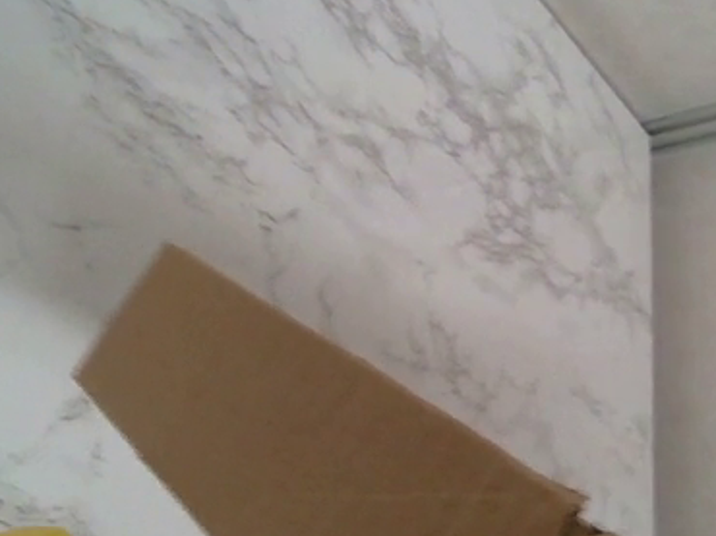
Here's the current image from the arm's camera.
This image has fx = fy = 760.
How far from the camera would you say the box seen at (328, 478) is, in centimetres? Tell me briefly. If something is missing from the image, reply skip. That's 15.0 cm.
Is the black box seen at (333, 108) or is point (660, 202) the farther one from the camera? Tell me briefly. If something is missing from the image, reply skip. skip
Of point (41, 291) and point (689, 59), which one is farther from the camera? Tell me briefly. point (689, 59)
